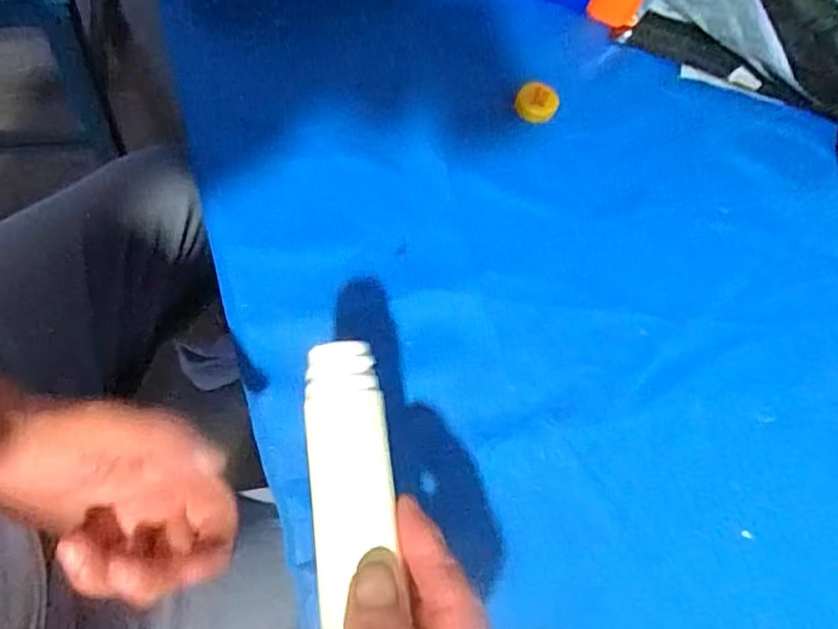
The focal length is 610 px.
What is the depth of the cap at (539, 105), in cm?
42.9
